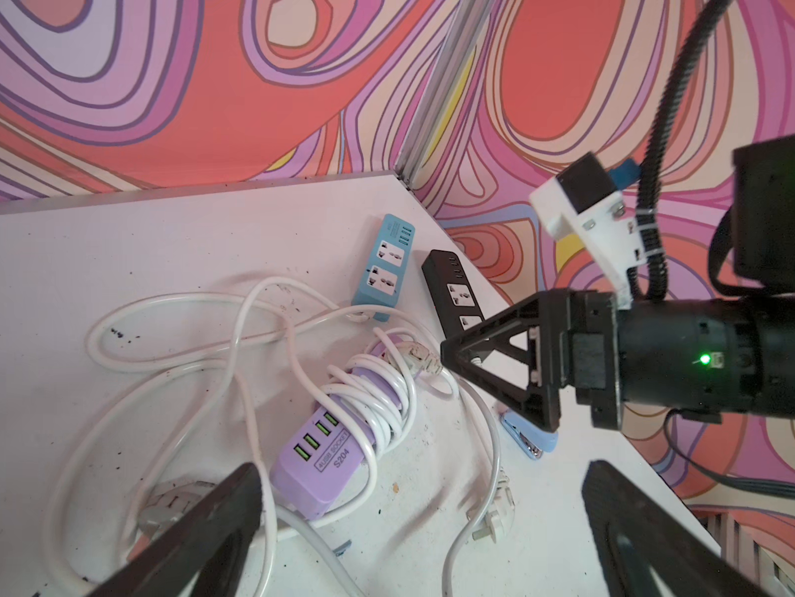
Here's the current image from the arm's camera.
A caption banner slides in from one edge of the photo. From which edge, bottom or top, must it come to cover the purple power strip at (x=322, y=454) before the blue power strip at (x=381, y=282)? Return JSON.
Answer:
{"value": "bottom"}
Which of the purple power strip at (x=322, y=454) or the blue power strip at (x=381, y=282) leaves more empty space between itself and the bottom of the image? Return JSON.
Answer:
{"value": "the blue power strip"}
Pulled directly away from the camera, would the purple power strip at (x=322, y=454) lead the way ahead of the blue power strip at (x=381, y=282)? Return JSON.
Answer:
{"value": "no"}
